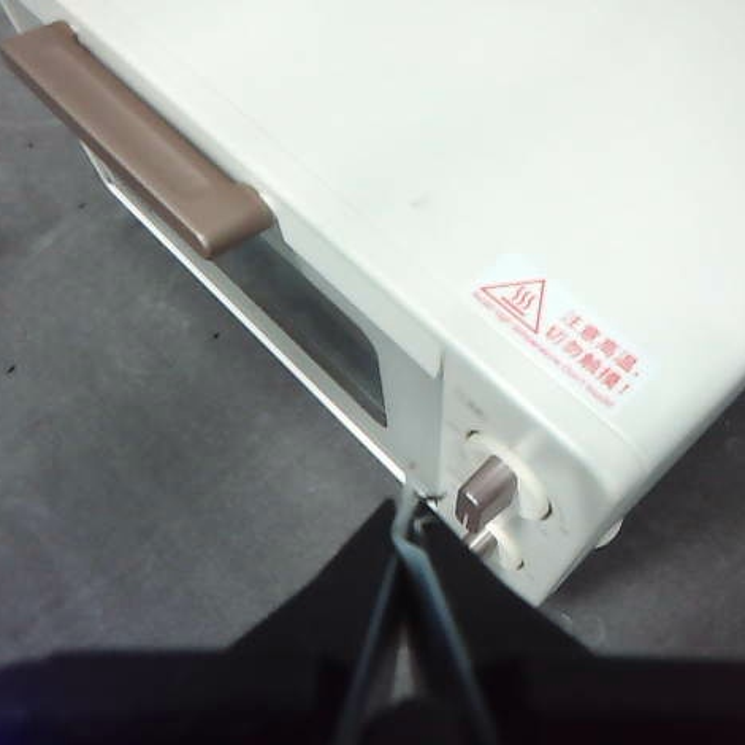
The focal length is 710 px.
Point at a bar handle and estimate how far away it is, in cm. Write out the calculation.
Location: (216, 213)
Edges: (108, 165), (156, 112)
Apparent span = √((156 - 108)² + (165 - 112)²) = 72 px
Actual span ≈ 2.6 cm
Depth = focal length · actual span / apparent span = 710 · 2.6 / 72 = 25.6 cm
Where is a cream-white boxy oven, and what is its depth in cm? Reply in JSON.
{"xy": [538, 225], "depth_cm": 21.2}
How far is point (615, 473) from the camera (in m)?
0.18
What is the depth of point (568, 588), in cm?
36.5
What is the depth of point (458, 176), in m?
0.22
